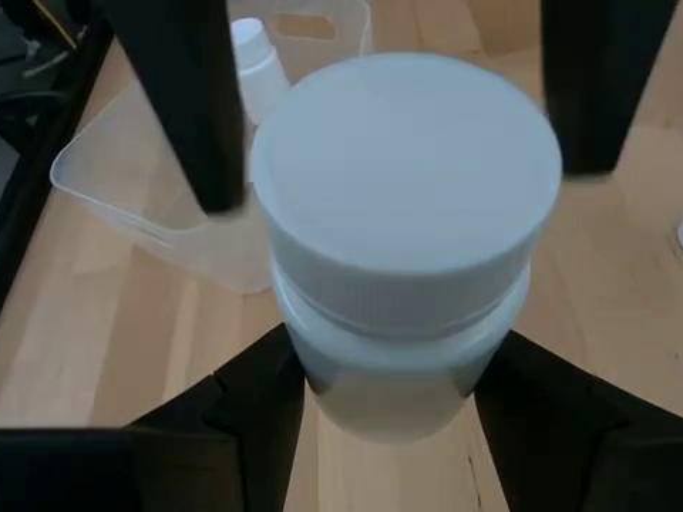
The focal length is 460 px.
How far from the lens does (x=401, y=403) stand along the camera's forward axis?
0.077 m

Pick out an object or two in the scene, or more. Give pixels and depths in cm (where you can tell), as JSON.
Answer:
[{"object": "clear basket", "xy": [160, 192]}, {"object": "white pill bottle", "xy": [403, 243], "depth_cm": 5.2}, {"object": "cap", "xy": [409, 164], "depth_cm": 5.8}]

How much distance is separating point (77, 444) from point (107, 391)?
0.923 ft

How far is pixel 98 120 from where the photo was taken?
294mm

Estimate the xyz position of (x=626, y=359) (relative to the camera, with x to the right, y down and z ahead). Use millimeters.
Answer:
(137, 50, 217)

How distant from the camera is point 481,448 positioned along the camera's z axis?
0.212 meters

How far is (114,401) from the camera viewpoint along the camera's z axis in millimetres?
275

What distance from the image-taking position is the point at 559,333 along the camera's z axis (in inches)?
9.10

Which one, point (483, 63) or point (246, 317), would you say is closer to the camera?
point (246, 317)

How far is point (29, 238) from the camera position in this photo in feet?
1.227

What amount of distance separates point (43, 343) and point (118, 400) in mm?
84

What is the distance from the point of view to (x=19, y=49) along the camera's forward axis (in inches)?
105.61

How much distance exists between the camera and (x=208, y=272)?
283mm

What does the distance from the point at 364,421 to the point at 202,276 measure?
0.233 m

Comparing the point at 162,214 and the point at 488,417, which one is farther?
the point at 162,214

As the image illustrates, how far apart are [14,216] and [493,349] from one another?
0.419 meters

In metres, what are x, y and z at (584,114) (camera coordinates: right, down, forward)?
(0.040, -0.023, 0.075)

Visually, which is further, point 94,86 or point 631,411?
point 94,86
